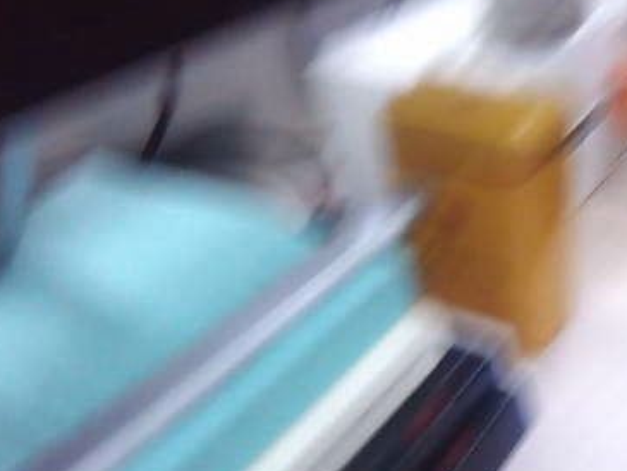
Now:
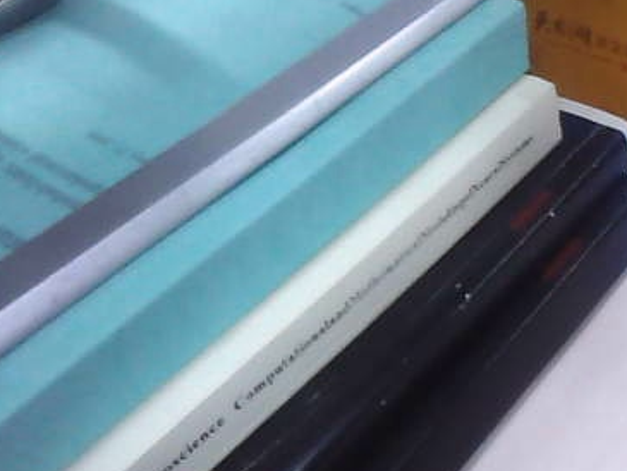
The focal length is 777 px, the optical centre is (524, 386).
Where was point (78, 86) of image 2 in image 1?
[35, 339]
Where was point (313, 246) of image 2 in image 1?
[242, 460]
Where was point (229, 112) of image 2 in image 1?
[170, 357]
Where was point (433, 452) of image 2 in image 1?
out of view
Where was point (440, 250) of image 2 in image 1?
[352, 450]
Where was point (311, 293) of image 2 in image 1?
out of view
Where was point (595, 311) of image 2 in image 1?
out of view
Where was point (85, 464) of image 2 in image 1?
out of view
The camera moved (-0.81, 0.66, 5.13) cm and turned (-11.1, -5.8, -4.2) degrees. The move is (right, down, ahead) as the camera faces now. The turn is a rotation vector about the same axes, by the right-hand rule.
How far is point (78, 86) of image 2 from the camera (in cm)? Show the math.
Match in image 1: (35, 339)
Lens distortion: small
Without the rotation = (35, 339) rotated by (11.1, 5.8, 4.2) degrees = (134, 159)
Disparity in y = 159 − 86 = 73 px
Pixels from centre = 159 − 386 = -227 px
Depth = (focal length × move down − pixels from centre × move ahead) ÷ disparity = (777 × 0.66 − (-227) × 5.13) ÷ 73 = (512.82 − (-1164.51)) ÷ 73 = 1677.33 ÷ 73 = 23.0 cm
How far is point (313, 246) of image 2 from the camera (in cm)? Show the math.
Match in image 1: (242, 460)
Lens distortion: small
Without the rotation = (242, 460) rotated by (11.1, 5.8, 4.2) degrees = (329, 292)
Disparity in y = 292 − 246 = 46 px
Pixels from centre = 292 − 386 = -94 px
Depth = (focal length × move down − pixels from centre × move ahead) ÷ disparity = (777 × 0.66 − (-94) × 5.13) ÷ 46 = (512.82 − (-482.22)) ÷ 46 = 995.04 ÷ 46 = 21.6 cm
